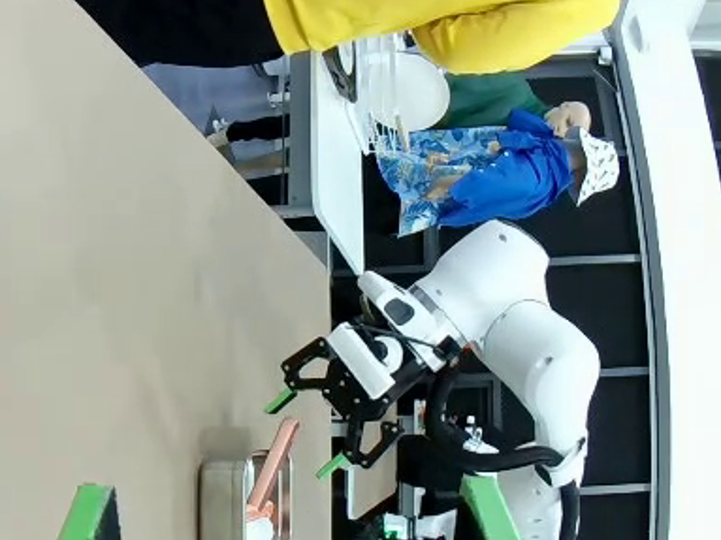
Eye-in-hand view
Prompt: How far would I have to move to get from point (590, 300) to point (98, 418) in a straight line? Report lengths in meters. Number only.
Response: 3.387

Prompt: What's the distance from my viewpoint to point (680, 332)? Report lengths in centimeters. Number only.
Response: 322.0

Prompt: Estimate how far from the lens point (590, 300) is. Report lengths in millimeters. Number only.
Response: 3553

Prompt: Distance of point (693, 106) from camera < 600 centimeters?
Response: yes

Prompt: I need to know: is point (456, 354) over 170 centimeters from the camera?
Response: no

